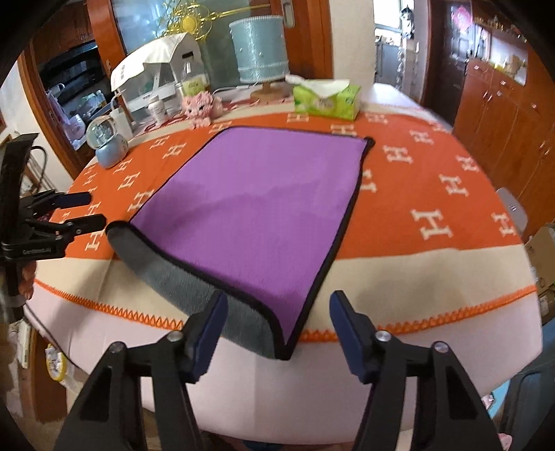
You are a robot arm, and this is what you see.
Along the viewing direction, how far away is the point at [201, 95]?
The point at [201, 95] sits about 39.0 centimetres away.
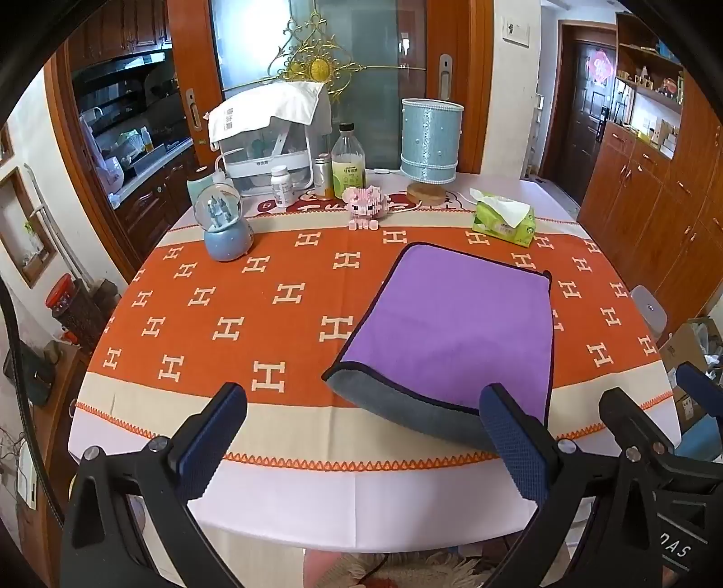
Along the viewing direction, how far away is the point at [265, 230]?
The point at [265, 230] sits about 57.9 centimetres away.
